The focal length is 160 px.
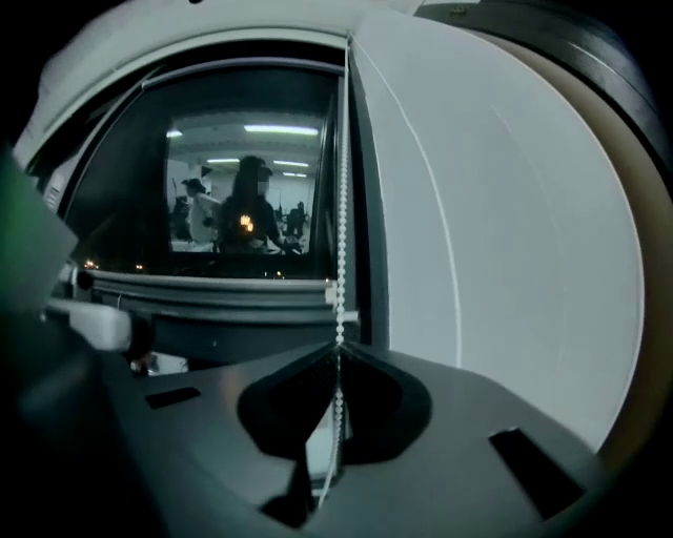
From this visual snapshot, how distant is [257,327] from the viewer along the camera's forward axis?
0.683ft

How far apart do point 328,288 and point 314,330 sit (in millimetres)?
67

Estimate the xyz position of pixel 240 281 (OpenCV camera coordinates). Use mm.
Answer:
(-141, 21, 210)

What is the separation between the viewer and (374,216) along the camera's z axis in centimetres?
23.0

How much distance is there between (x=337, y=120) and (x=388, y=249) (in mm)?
328

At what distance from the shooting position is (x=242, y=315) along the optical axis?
19.9 cm

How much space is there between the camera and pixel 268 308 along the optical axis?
0.209 meters

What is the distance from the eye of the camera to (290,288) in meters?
0.224

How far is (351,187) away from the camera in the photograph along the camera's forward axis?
26.6 cm

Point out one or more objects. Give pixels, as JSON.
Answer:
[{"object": "chain", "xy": [341, 210]}]

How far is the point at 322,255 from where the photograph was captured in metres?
0.243

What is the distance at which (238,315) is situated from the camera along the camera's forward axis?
19.7cm

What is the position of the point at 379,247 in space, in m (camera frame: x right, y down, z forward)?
(0.061, -0.028, 0.224)

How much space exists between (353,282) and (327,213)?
12.2 cm

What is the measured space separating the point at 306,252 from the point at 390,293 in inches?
5.46
